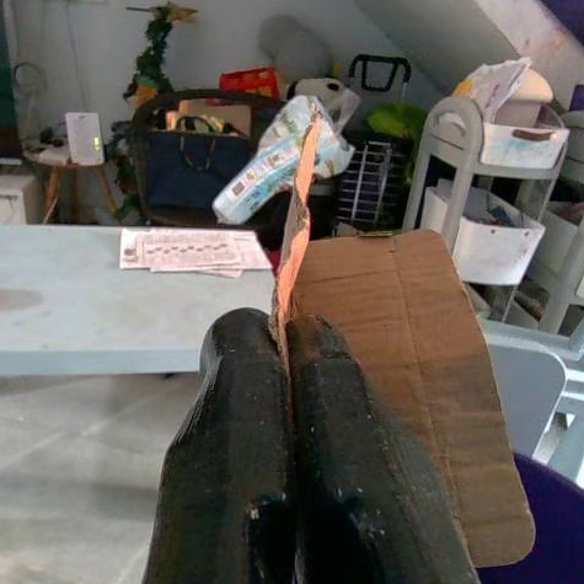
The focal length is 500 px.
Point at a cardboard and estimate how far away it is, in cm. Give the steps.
Pixel: (391, 292)
Edge pixels: (341, 239), (524, 493)
Size in pixels = sqrt((524 - 341)^2 + (493 - 239)^2) = 313 px
Real size ≈ 8.8 cm
Depth = focal length * real size / size in pixels = 500 * 8.8 / 313 = 14.1 cm
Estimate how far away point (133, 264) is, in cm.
101.6
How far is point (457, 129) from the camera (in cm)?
133.8
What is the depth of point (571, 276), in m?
1.331
